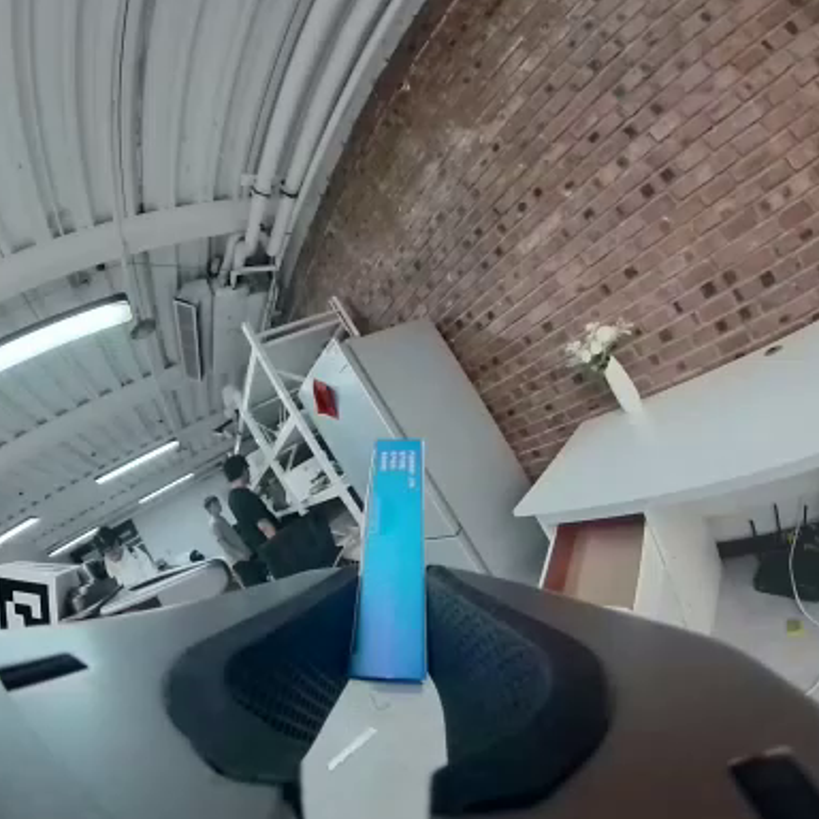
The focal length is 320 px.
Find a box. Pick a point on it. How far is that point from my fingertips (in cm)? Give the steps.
Where the fingertips would meet: pixel (373, 567), depth ~ 10.7 cm
Box: pixel (397, 555), depth ~ 10.6 cm
Forward = object depth - fingertip depth = 10.6 - 10.7 = -0.1 cm
Right of the fingertips ~ 0.9 cm
Down from the fingertips ~ -0.5 cm
Straight-line distance = sqrt(forward**2 + right**2 + down**2) = sqrt((-0.1)**2 + 0.9**2 + (-0.5)**2) = 1.0 cm
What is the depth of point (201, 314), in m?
2.257
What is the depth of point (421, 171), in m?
1.263
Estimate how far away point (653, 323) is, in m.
0.895
